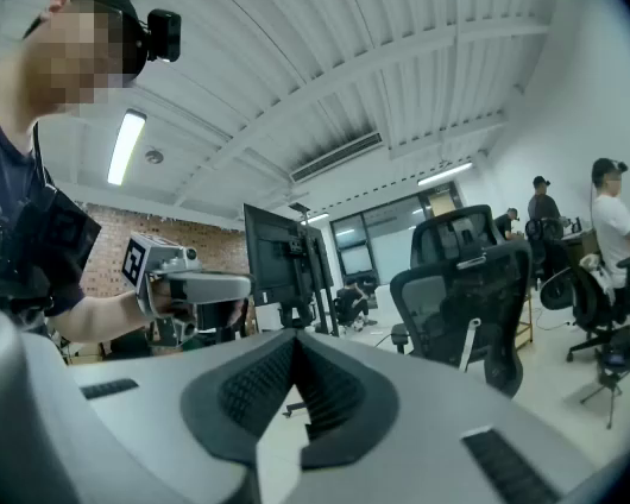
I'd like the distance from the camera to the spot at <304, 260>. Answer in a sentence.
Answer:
I'd say 152 centimeters.
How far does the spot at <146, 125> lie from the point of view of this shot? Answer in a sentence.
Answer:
The depth is 115 centimeters.
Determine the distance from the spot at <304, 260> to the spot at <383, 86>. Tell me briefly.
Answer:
Looks like 209 centimeters.
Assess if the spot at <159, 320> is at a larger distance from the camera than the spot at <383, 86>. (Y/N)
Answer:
N
